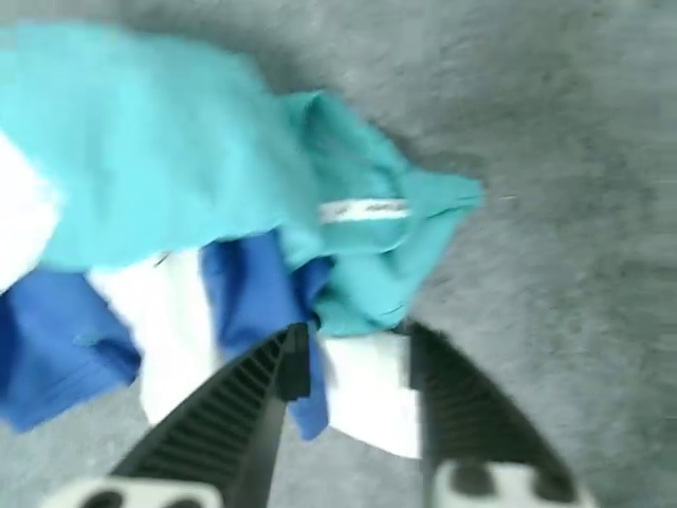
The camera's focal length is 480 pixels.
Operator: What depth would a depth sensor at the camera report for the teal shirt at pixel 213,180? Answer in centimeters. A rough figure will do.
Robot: 18 centimetres
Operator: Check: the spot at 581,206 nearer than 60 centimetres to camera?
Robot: yes
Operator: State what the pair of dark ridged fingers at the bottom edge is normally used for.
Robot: They are used for grasping and holding objects.
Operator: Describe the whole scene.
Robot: A loose pile of crumpled teal, blue and white fabric lies on a mottled grey surface. Two dark, ridged gripper fingers reach in from the bottom edge toward the cloth.
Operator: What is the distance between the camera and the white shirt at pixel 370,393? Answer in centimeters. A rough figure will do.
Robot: 23 centimetres
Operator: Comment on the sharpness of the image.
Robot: Soft and somewhat blurry.
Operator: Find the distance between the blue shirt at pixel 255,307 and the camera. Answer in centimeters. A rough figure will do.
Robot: 20 centimetres
